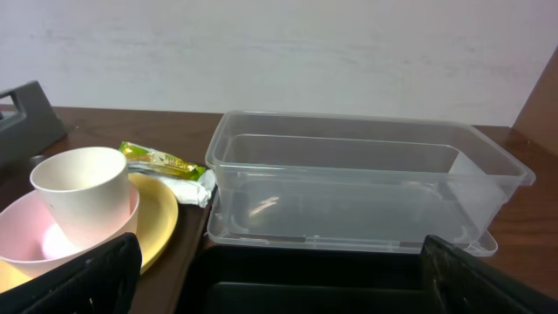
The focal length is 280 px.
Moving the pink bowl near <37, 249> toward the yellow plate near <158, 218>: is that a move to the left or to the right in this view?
right
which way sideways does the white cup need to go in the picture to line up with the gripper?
right
